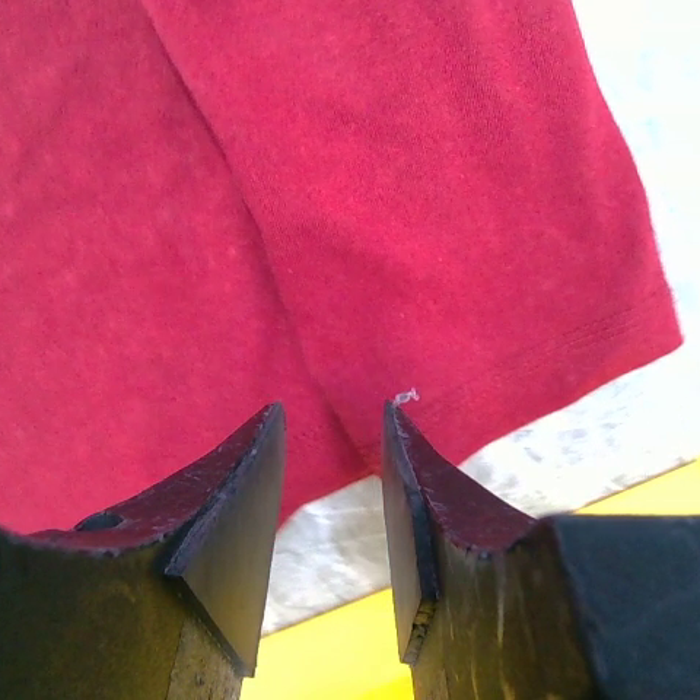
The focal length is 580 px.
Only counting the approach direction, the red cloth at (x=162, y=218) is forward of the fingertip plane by 5.4 centimetres.
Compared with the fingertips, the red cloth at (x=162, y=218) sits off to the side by 5.0 centimetres to the left.
